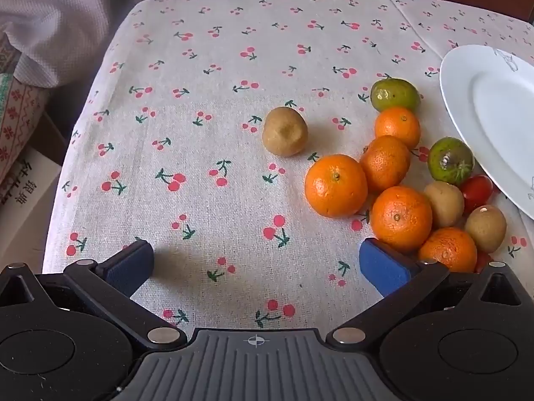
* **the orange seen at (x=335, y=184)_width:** 0.032m
